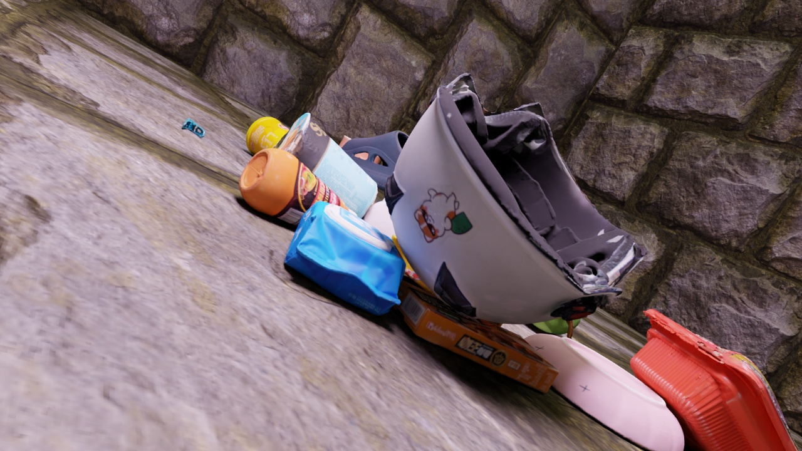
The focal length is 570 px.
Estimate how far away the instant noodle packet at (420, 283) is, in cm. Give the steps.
Endpoints: (390, 236), (498, 326)
Actual size: about 15.9 cm
Size in the image = sqrt((498 - 390)^2 + (326 - 236)^2) = 141 px
Distance from the camera = focal length * actual size / size in the image = 570 * 15.9 / 141 = 64.3 cm
